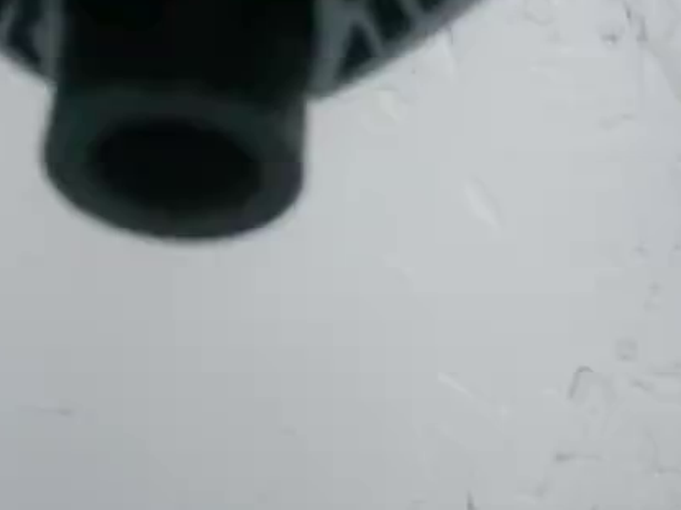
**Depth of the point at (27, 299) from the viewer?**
about 0.271 m

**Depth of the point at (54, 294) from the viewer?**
about 0.271 m

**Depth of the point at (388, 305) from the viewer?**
about 0.257 m

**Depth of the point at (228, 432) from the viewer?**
about 0.257 m

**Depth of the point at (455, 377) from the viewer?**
about 0.251 m

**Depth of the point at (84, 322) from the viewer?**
about 0.269 m

